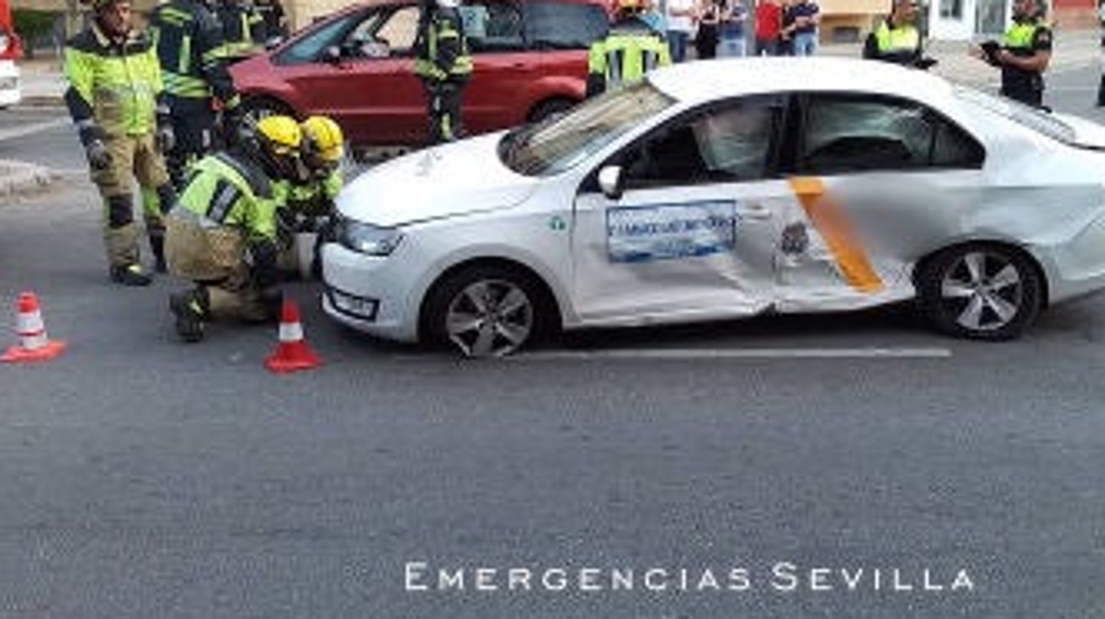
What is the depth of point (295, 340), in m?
5.203
